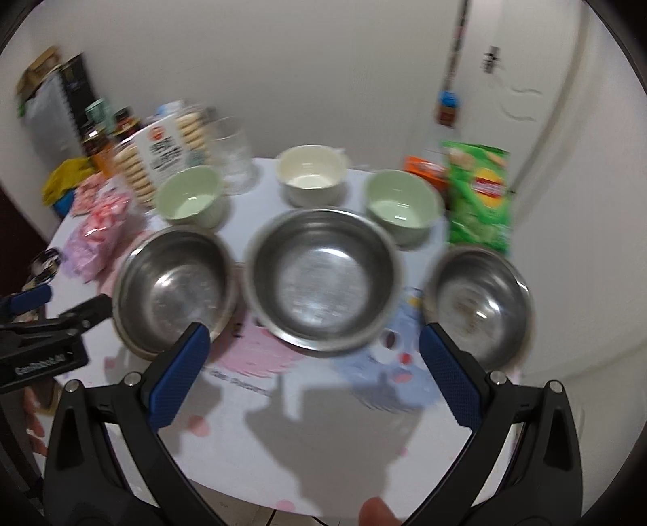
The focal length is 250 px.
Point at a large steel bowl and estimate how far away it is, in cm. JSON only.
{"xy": [322, 280], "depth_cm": 32.3}
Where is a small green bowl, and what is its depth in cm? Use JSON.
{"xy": [400, 201], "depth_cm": 38.7}
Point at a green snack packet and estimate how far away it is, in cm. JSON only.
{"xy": [479, 198], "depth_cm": 29.6}
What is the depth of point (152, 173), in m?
0.34
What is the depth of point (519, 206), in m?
1.03
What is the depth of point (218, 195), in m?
0.33
